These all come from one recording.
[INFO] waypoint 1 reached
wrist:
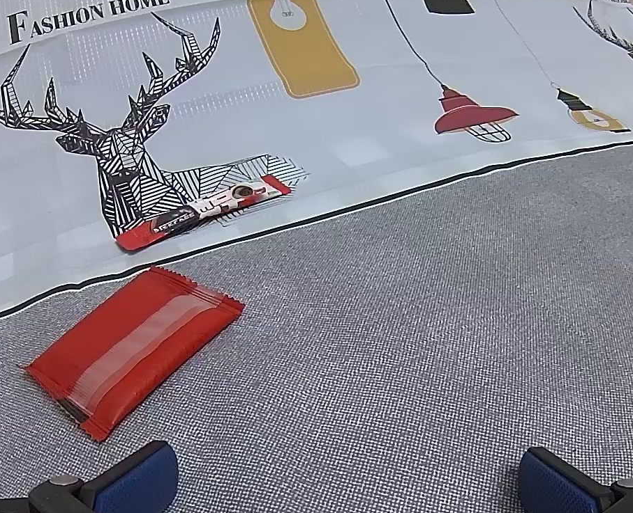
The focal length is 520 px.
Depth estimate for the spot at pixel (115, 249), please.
26.5cm
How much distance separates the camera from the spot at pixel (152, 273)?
23.0cm
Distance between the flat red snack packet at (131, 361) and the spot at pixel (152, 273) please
5.7cm
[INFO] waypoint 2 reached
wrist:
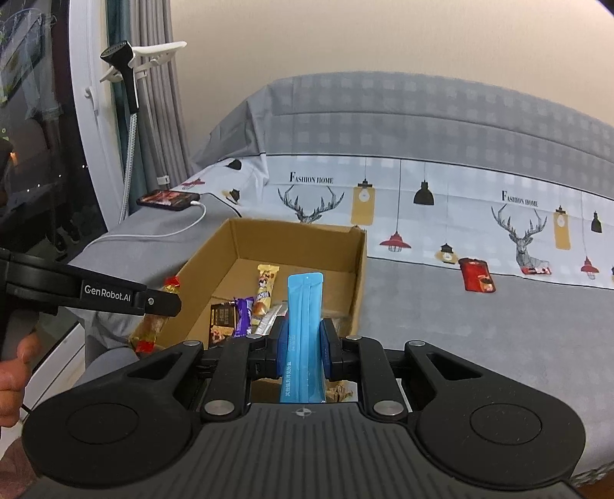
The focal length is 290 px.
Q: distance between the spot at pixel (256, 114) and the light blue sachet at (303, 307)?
80.3cm
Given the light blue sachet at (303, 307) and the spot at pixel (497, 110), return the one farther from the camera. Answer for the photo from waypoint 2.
The spot at pixel (497, 110)
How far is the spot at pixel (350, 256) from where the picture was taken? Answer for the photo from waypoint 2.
56.2cm
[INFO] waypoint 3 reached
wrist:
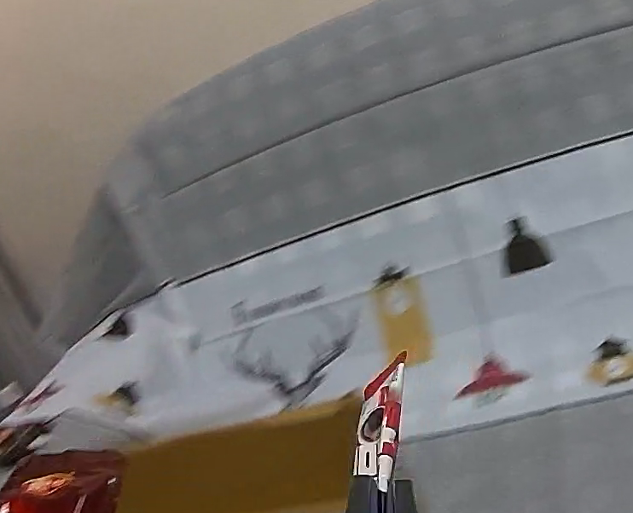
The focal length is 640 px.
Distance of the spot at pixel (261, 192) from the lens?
84.5cm
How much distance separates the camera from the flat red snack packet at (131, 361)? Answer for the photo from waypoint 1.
18.1cm
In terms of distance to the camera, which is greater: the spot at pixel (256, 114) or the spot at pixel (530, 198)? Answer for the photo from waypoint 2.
The spot at pixel (256, 114)
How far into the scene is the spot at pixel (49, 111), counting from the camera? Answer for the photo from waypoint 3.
110.9cm
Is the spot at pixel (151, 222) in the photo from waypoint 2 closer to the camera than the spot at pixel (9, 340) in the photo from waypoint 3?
Yep
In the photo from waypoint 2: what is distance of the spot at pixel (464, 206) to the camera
68.3cm
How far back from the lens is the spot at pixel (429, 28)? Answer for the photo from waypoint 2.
62.9cm
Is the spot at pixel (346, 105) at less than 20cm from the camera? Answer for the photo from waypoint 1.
Nope
